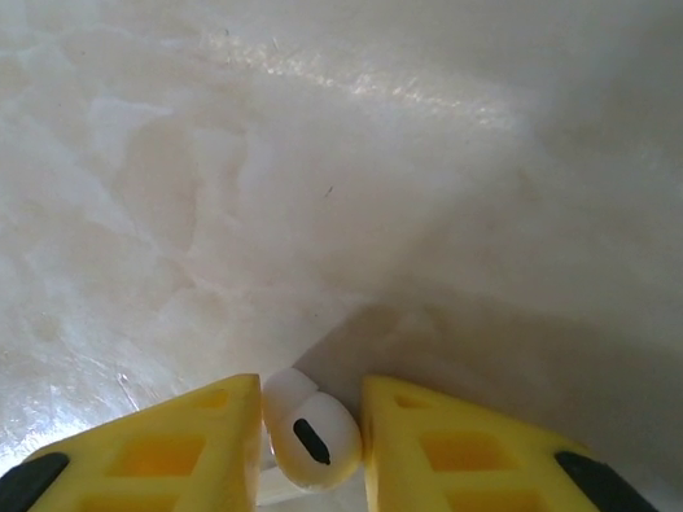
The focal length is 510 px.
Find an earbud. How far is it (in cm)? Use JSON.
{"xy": [314, 432], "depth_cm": 9.0}
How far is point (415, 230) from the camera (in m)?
0.081
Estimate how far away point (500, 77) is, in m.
0.070
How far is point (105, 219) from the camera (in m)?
0.111
